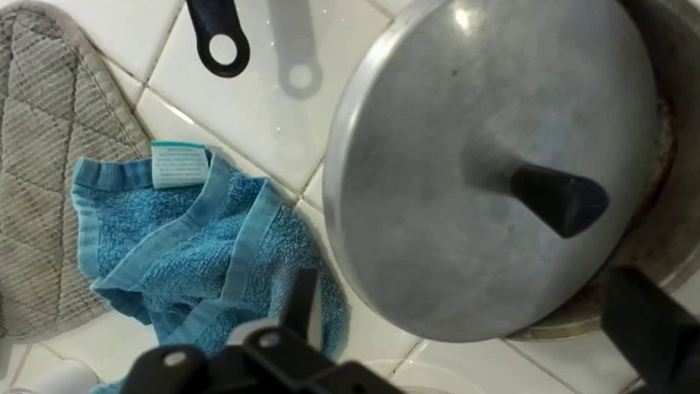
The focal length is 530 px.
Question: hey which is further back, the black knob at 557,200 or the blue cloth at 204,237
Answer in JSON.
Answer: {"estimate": "blue cloth"}

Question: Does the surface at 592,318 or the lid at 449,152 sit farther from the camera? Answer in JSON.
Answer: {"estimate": "surface at 592,318"}

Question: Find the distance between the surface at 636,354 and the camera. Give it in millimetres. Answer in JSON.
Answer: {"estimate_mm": 137}

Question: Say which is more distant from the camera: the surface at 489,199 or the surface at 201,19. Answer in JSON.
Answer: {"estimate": "surface at 201,19"}

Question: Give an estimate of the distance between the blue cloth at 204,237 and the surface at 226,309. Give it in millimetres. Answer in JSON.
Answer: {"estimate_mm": 48}

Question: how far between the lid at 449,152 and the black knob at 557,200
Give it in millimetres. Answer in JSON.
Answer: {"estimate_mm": 42}

